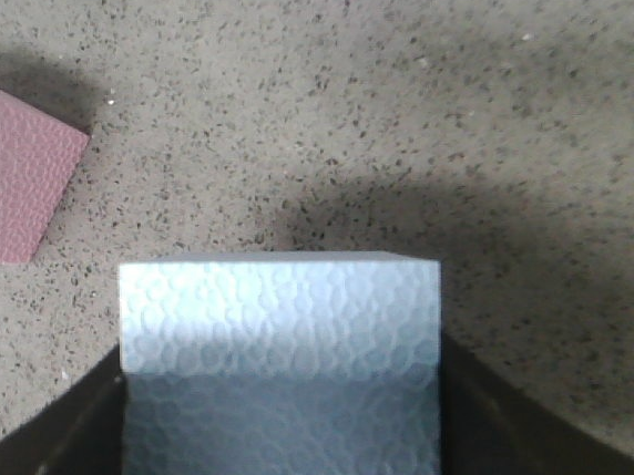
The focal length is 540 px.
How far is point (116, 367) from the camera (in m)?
0.099
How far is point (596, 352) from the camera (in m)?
0.179
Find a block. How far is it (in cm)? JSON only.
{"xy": [279, 347], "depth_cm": 9.9}
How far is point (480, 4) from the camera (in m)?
0.198
